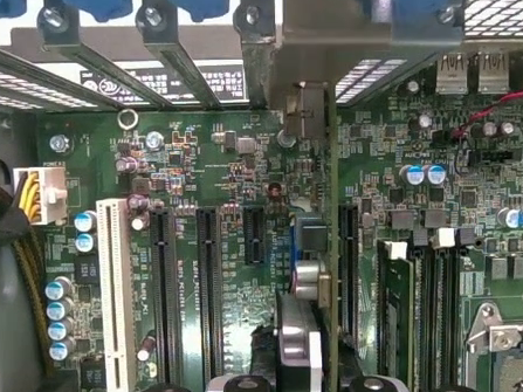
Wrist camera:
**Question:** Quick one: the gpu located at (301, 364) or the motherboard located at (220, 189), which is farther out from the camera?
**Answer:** motherboard

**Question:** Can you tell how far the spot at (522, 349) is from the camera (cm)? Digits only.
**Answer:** 21

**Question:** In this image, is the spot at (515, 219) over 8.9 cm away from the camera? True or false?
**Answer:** true

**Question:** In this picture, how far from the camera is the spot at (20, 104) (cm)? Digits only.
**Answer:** 17

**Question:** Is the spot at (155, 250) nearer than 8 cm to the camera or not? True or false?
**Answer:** false

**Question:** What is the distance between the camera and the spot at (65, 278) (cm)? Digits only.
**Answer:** 21

